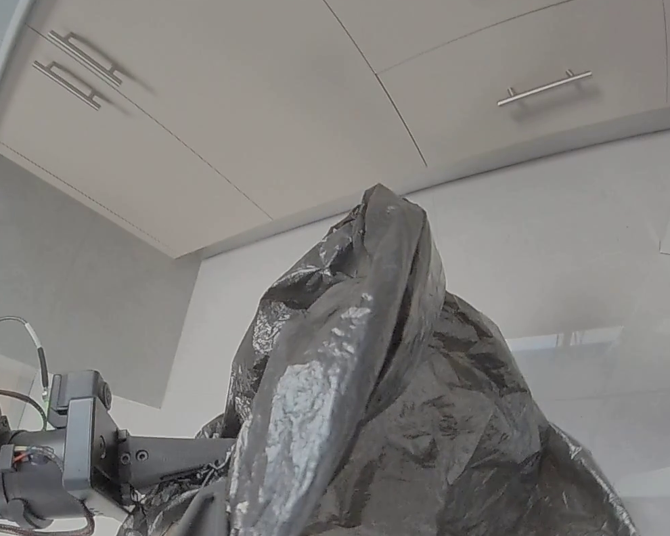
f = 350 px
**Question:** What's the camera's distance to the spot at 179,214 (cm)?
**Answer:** Estimated at 83.2 centimetres.

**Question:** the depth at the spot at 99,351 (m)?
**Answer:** Approximately 0.751 metres.

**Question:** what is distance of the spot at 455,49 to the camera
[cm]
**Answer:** Around 47.2 centimetres.

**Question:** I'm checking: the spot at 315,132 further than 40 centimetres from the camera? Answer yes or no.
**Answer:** Yes.

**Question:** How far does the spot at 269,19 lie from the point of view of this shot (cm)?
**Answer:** Close to 43.8 centimetres.

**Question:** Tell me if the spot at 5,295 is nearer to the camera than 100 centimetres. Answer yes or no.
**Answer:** Yes.

